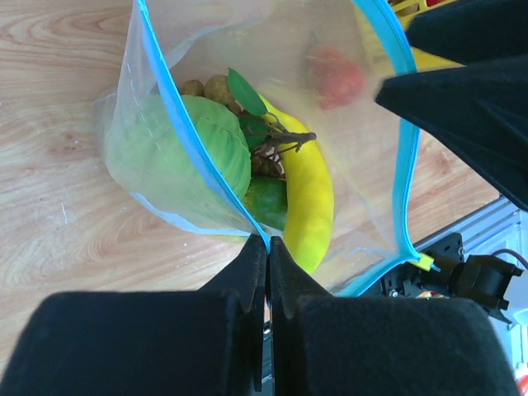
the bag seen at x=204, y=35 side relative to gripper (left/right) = left
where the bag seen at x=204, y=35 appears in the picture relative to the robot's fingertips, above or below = above
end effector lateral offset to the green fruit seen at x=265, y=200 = left by 0.4 centimetres
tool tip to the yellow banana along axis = 5.0 centimetres
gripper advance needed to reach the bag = 28.2 centimetres
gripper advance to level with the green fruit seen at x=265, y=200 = 8.5 centimetres
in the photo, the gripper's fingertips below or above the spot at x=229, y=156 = below
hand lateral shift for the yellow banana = right by 2.7 centimetres
